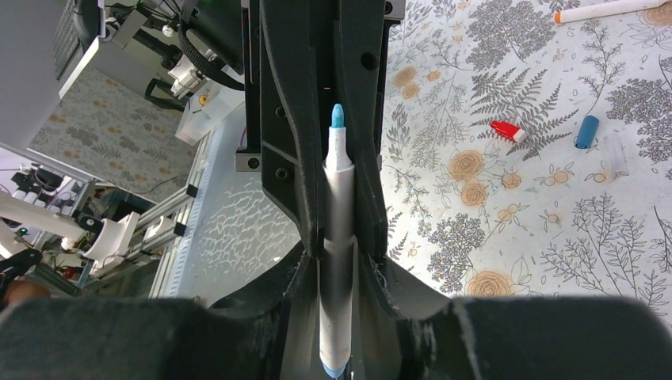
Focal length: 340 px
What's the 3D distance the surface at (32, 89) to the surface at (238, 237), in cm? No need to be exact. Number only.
206
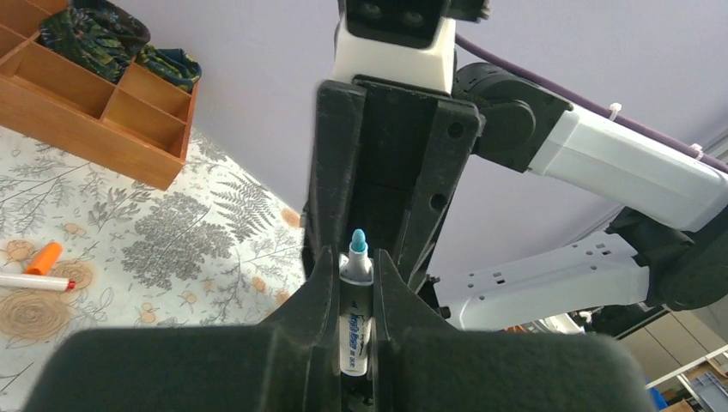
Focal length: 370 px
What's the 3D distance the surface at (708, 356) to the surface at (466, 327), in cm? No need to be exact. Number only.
296
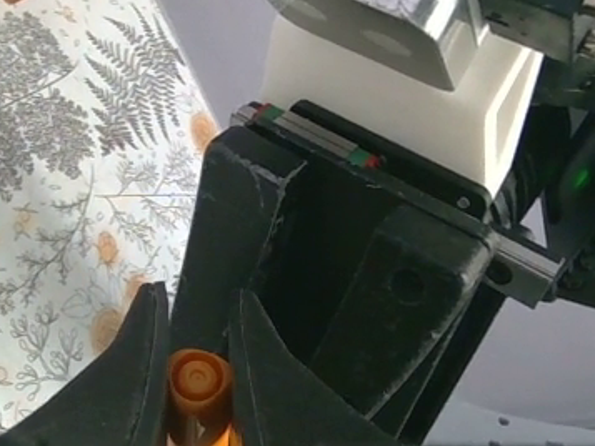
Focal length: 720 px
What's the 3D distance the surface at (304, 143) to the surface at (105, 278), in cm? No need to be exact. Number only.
30
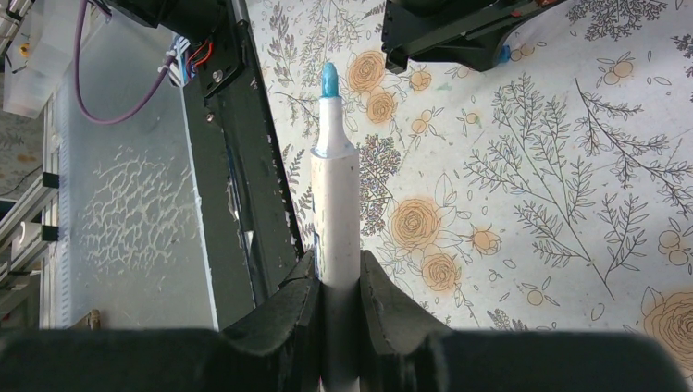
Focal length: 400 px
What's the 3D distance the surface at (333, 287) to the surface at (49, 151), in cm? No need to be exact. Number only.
91
